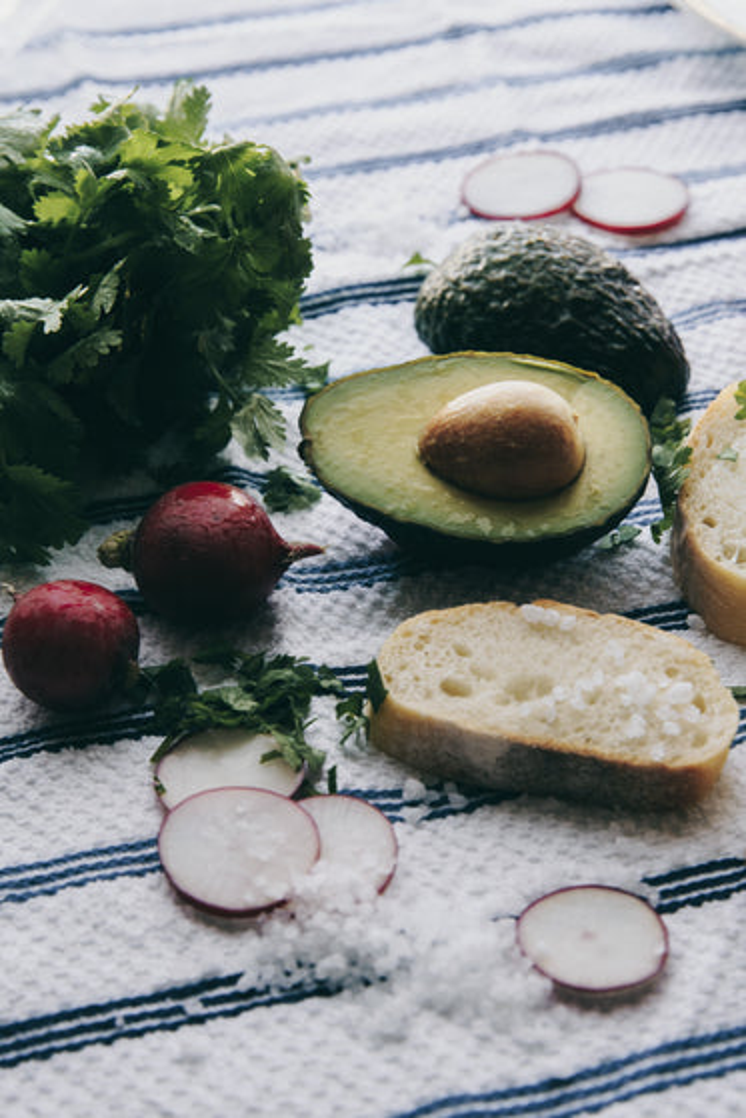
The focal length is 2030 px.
### Please estimate the real-world length of the sliced bread at (555, 705), taking its longest visible dimension. Round it. Reply in plain English.
Maybe 10 centimeters.

### Width across the halved avocado at (441, 509), please. Round it. Reply in plain English.
Approximately 6 centimeters.

### Estimate the red radish at (205, 553)'s real width, not how big it looks in the image. Round it. Reply in plain English.
Approximately 4 centimeters.

### Estimate the physical length of the red radish at (205, 553) from the picture. Round it. Reply in plain English.
I make the red radish at (205, 553) about 6 centimeters.

### How far is the red radish at (205, 553) from me, looking through this camera? Round it. Reply in plain English.
Around 58 centimeters.

### How much does the halved avocado at (441, 509) measure along its longest side? Round it. Reply in plain English.
Roughly 10 centimeters.

